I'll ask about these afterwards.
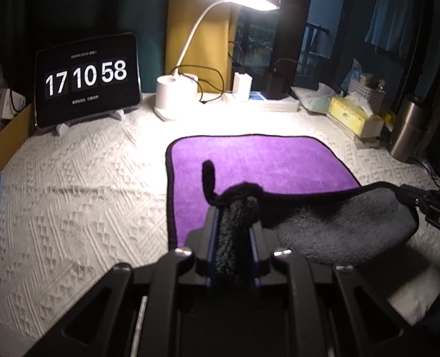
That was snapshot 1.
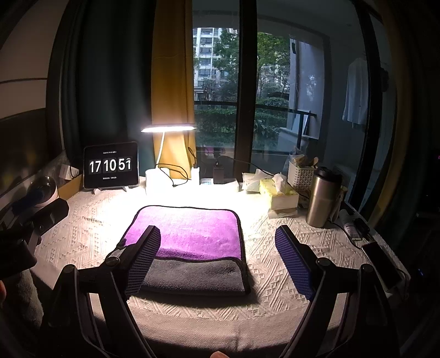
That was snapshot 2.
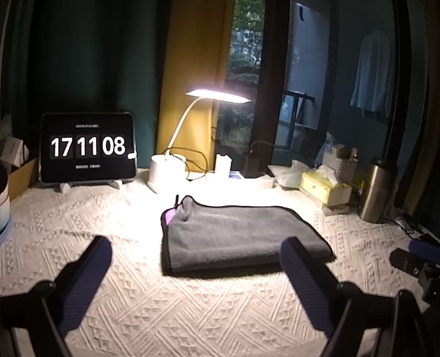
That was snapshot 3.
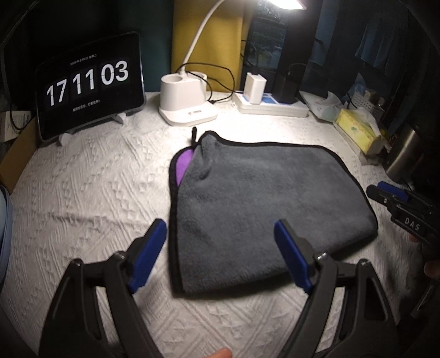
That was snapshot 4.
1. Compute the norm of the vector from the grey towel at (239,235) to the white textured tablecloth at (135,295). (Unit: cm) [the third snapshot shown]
Roughly 21.5cm.
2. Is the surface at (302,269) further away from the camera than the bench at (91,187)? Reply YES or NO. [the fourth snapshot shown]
NO
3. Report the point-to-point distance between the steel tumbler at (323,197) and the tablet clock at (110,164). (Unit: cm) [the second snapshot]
Roughly 74.3cm in a straight line.
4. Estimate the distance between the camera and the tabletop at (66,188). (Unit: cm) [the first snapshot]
Its depth is about 22.0cm.
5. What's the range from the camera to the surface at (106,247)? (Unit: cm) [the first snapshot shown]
About 18.2cm from the camera.
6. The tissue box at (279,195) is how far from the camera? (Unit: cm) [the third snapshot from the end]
46.4cm from the camera.
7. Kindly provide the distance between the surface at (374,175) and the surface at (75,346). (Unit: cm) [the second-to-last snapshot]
~66.7cm
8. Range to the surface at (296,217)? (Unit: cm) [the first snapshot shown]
Somewhere near 14.9cm.
